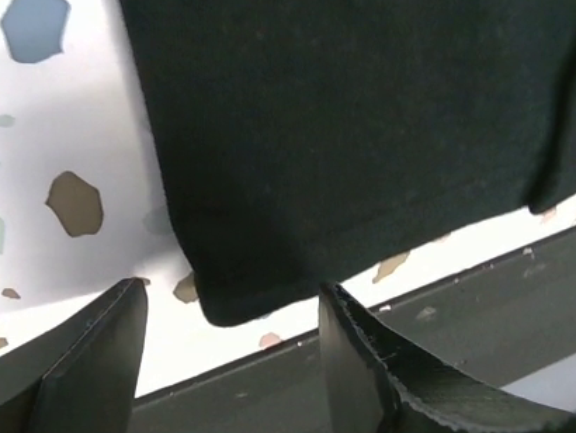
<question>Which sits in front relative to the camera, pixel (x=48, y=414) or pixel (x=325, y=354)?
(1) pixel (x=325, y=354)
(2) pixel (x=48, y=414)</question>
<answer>2</answer>
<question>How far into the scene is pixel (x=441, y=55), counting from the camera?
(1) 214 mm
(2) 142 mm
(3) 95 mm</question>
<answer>2</answer>
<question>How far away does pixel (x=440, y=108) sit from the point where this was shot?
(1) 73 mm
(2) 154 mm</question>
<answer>2</answer>
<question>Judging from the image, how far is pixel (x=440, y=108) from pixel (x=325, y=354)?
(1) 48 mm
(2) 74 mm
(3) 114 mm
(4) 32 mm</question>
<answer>2</answer>
